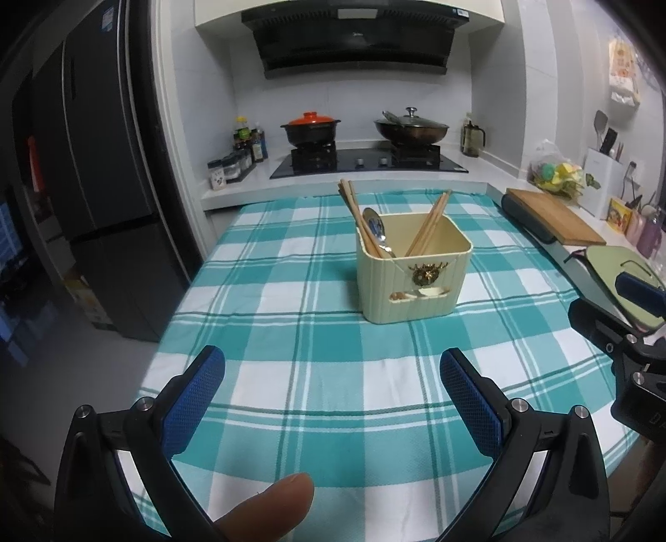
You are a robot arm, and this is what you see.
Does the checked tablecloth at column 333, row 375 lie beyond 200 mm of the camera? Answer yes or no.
Yes
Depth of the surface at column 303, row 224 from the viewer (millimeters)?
Around 680 mm.
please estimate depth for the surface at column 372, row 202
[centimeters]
75.5 cm.
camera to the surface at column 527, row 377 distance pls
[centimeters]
27.3 cm or so.
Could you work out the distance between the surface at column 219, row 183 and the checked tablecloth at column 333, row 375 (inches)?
Roughly 31.9 in in a straight line.
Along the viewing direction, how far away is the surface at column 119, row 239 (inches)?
I'd estimate 33.1 in.
